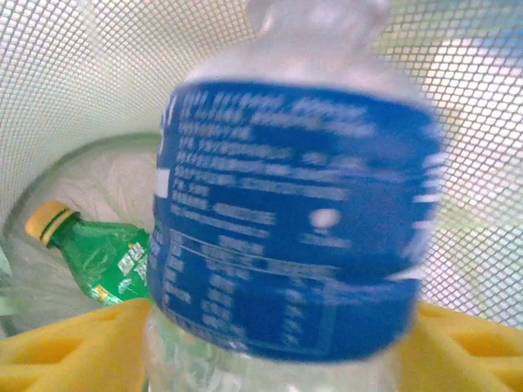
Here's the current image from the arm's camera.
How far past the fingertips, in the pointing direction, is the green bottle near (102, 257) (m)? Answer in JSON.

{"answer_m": 0.117}

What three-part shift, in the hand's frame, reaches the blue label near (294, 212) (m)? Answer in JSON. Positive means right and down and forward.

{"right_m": 0.005, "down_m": -0.042, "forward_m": -0.014}

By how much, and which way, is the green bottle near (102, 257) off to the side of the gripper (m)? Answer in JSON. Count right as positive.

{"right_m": -0.116}

